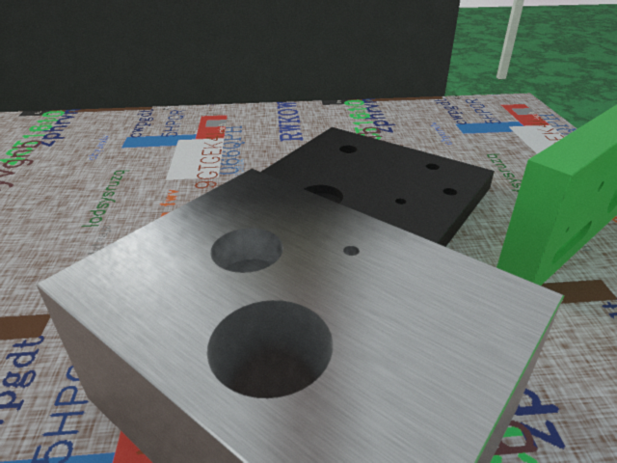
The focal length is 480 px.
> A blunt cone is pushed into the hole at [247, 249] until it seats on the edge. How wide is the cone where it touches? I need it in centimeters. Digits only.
3.0
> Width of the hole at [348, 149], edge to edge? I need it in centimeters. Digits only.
1.5
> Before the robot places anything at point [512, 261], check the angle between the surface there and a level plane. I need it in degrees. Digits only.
90
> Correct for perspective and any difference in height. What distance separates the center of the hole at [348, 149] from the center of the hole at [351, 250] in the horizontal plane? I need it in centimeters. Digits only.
20.7
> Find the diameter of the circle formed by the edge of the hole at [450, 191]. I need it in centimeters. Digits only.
1.0
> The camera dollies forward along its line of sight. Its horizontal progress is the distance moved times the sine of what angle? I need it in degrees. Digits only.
54
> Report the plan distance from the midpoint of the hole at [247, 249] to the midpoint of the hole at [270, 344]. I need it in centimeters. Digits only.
5.2
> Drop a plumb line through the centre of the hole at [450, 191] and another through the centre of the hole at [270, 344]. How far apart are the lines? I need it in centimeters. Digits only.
21.8
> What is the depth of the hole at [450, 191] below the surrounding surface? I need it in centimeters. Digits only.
0.4
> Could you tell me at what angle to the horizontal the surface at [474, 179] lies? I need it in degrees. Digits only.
0
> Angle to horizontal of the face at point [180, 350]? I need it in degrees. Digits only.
0
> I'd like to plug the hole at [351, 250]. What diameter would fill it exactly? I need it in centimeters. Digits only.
0.7
